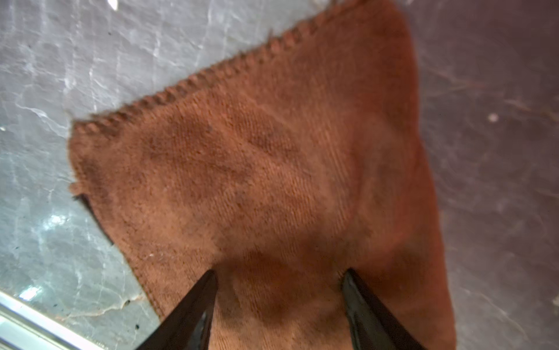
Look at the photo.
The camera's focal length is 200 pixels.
Operator: gripper axis vs the brown cloth at (x=256, y=166): inside 3.1 centimetres? (Y/N)
Robot: N.
Operator: How far forward of the tool tip is the brown cloth at (x=256, y=166), along the tool axis?
Robot: Only counting the approach direction, the brown cloth at (x=256, y=166) is forward of the fingertip plane by 1.2 centimetres.
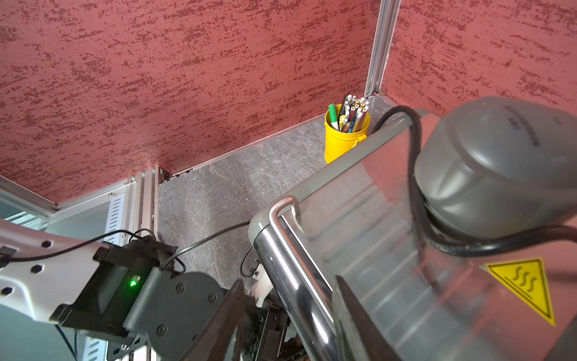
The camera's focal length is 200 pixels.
Operator: How far forward of the tool tip is the chrome rail at (x=282, y=206), along the tool axis?
Robot: Only counting the approach direction, the chrome rail at (x=282, y=206) is forward of the fingertip plane by 5.7 centimetres.
